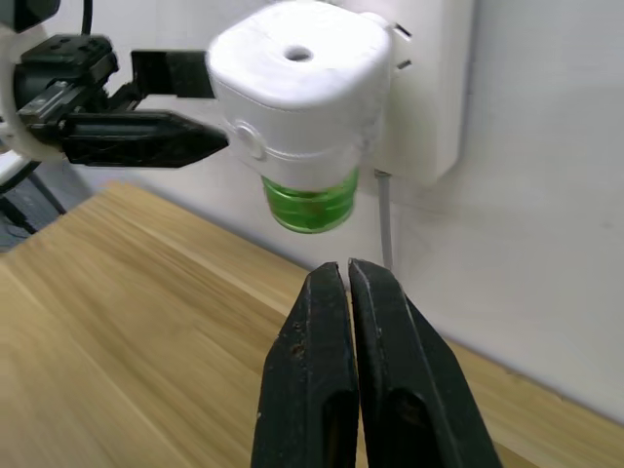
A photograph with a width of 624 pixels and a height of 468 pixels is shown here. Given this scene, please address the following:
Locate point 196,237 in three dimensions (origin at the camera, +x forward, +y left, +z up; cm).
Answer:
(48.6, 14.8, 0.2)

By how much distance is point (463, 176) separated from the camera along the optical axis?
214mm

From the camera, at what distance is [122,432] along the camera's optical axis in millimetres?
320

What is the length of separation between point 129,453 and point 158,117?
27.8cm

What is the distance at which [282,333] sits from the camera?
0.074 meters

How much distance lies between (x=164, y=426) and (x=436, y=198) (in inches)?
11.31

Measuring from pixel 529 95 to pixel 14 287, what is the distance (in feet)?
1.893

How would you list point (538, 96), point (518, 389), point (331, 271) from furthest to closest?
point (518, 389)
point (538, 96)
point (331, 271)

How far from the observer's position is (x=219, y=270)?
436 mm

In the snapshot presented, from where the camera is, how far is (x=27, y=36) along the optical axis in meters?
0.175

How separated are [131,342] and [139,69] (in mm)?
286

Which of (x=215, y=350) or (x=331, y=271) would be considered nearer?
(x=331, y=271)

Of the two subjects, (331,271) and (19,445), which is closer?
(331,271)

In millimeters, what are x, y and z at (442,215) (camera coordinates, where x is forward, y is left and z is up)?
(244, -83, 15)

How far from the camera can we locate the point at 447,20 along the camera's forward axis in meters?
0.136

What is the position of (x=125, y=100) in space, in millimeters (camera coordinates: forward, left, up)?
(206, 103, 76)

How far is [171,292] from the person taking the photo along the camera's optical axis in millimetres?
425

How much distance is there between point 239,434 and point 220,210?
252mm

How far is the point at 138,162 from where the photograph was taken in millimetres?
180

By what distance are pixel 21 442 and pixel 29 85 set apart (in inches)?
12.47

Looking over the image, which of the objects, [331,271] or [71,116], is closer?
[331,271]

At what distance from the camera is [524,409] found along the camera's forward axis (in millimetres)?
276

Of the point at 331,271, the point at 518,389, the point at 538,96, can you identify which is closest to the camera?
the point at 331,271
